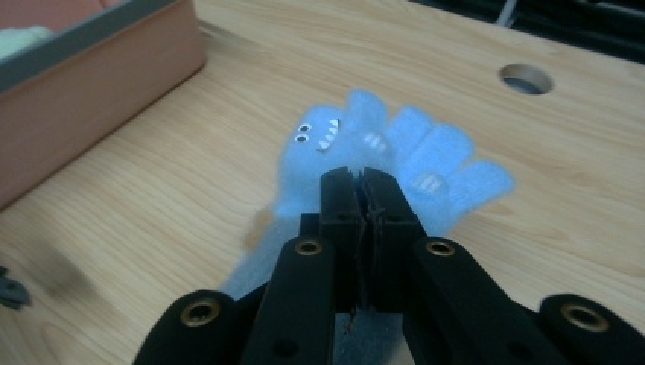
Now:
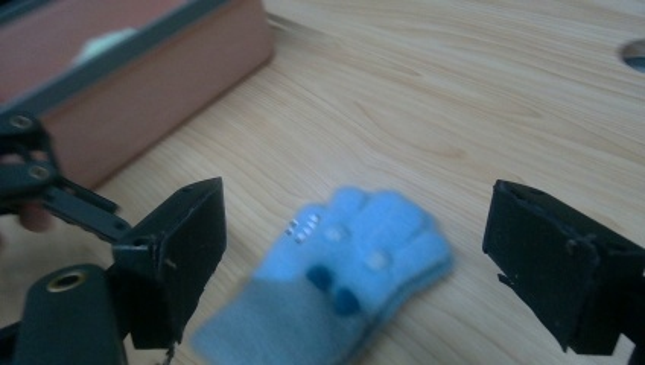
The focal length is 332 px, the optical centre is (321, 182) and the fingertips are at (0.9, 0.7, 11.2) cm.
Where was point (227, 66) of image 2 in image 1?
[159, 73]
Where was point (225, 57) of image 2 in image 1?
[158, 63]
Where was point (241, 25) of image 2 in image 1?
[174, 32]
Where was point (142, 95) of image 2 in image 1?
[66, 103]
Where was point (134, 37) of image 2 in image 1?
[53, 38]
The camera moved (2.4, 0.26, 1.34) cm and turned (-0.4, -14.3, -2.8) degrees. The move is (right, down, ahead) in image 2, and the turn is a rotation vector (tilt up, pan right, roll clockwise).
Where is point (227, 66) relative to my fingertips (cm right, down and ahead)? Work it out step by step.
Match in image 1: (159, 73)
Lens distortion: small
With the camera's turn undone = (159, 73) rotated by (0.4, 14.3, 2.8) degrees = (257, 74)
Disparity in x = 257 - 227 = 30 px
Pixels from centre = 257 - 321 = -64 px
Depth = (focal length * move right - pixels from centre * move ahead) / disparity = (332 * 2.4 - (-64) * 1.34) / 30 = (796.8 - (-85.76)) / 30 = 882.56 / 30 = 29.4 cm
Right of the camera = (x - centre x) * depth / focal length = (227 - 321) * 29.4 / 332 = -8.3 cm
Down from the camera = (y - centre y) * depth / focal length = (66 - 182) * 29.4 / 332 = -10.3 cm
Offset = (right, down, depth) - fingertips = (-8.3, -10.3, 29.4) - (0.9, 0.7, 11.2) = (-9.2, -11.0, 18.2) cm
Between the fingers? no
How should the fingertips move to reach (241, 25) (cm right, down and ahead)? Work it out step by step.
Match in image 1: (174, 32)
Lens distortion: small
With the camera's turn undone = (174, 32) rotated by (0.4, 14.3, 2.8) degrees = (271, 35)
Disparity in x = 271 - 241 = 30 px
Pixels from centre = 271 - 321 = -50 px
Depth = (focal length * move right - pixels from centre * move ahead) / disparity = (332 * 2.4 - (-50) * 1.34) / 30 = (796.8 - (-67)) / 30 = 863.8 / 30 = 28.8 cm
Right of the camera ≈ -7.1 cm
Down from the camera ≈ -13.7 cm
Offset = (right, down, depth) - fingertips = (-7.1, -13.7, 28.8) - (0.9, 0.7, 11.2) = (-8.0, -14.4, 17.6) cm
Between the fingers? no
